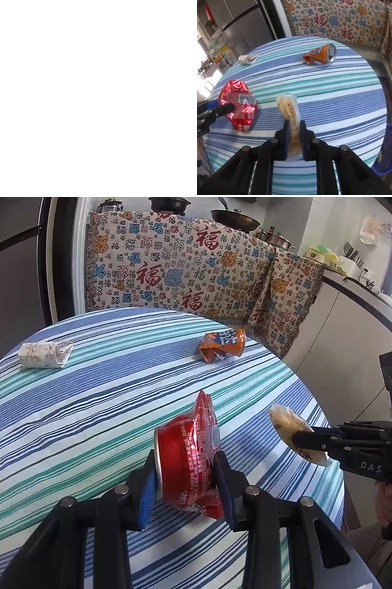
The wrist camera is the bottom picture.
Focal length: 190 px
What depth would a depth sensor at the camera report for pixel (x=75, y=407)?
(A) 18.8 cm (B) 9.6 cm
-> A
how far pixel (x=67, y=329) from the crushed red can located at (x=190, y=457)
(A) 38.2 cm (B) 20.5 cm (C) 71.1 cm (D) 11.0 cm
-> A
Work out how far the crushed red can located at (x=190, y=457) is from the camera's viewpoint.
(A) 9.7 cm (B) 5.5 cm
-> A
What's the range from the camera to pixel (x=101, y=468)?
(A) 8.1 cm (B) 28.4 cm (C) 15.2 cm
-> C
